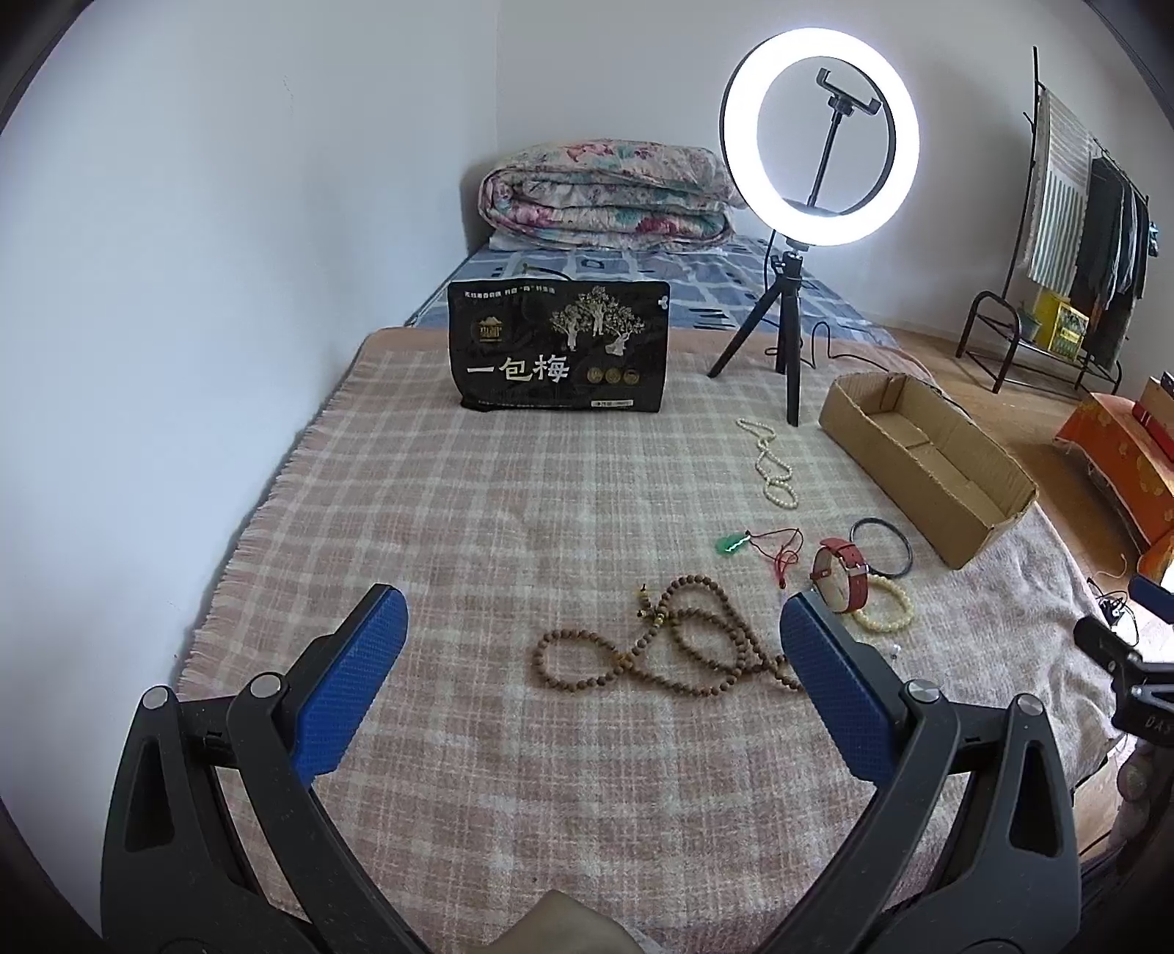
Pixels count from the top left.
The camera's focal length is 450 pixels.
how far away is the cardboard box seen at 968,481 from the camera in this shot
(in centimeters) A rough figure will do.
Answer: Approx. 41 cm.
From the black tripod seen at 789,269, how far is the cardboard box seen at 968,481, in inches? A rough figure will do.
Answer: Approx. 14 in.
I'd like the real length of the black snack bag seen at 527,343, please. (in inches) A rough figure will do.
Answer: Approx. 9 in.
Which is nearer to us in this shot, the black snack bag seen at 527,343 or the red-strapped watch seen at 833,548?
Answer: The red-strapped watch.
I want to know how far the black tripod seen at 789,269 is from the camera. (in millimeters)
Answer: Approx. 453 mm.
